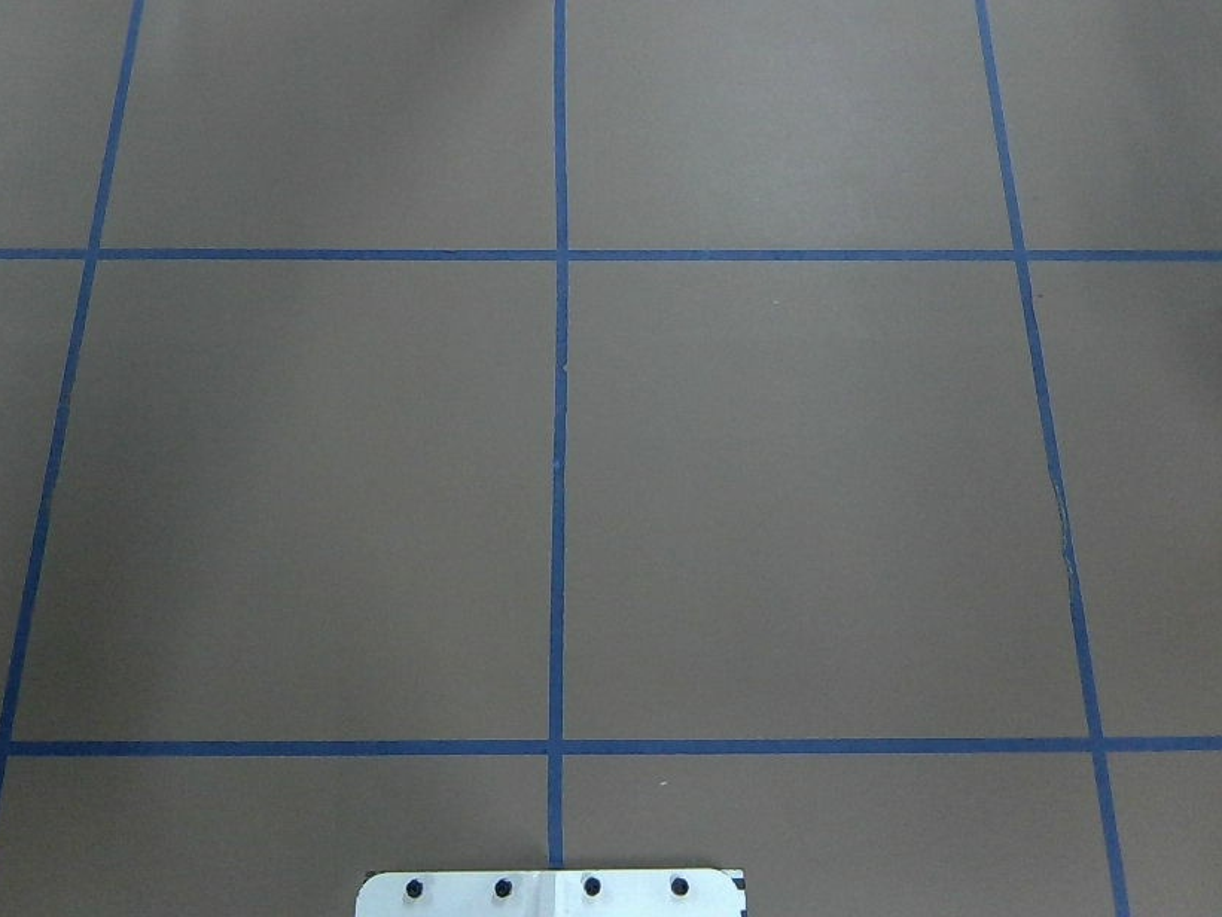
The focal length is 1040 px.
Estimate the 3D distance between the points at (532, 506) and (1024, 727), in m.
0.401
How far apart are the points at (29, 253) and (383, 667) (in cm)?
47.4
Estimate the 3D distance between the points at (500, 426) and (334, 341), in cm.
15.9
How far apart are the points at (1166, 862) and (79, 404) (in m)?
0.890
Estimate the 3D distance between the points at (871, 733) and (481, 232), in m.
0.511
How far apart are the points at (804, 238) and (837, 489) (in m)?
0.223
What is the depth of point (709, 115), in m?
0.954
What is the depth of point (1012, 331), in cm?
88.3
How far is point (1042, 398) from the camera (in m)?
0.858
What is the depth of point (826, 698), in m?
0.774
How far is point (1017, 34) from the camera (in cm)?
98.5
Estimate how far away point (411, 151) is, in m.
0.936
